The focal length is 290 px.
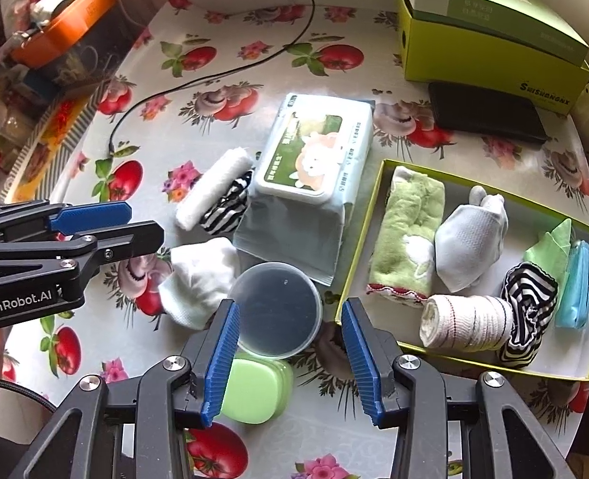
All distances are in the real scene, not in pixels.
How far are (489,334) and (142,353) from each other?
33.3 cm

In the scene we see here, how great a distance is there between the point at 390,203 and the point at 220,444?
27.5 cm

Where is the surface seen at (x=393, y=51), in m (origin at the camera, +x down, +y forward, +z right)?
(-0.275, 0.350, 0.149)

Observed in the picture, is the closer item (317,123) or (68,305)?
(68,305)

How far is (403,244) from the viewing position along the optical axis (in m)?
0.220

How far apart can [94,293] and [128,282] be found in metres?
0.063

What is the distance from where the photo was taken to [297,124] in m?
0.246

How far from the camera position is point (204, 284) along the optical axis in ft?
0.789

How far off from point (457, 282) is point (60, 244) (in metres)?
0.256

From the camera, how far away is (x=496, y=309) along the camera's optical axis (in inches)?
7.25

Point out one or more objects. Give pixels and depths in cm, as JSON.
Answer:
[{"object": "rolled white towel", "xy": [213, 188], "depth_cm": 28.4}, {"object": "green towel", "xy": [408, 235], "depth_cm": 22.3}, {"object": "green shoebox", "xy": [494, 45], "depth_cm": 22.6}, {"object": "striped cloth", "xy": [527, 317], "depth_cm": 18.0}, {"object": "white sock", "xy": [199, 279], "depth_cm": 24.0}, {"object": "rolled white cloth", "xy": [465, 324], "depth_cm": 18.2}]

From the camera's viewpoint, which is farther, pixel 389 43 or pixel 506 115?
pixel 389 43

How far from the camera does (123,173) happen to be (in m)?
0.362

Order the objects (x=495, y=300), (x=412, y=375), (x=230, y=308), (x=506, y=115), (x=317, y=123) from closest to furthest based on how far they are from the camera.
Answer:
(x=412, y=375), (x=230, y=308), (x=495, y=300), (x=317, y=123), (x=506, y=115)

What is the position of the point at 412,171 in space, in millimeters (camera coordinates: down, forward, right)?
(-58, 234, 102)

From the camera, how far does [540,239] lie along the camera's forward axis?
0.726 ft

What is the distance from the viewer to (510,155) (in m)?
0.266

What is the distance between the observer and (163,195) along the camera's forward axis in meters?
0.332
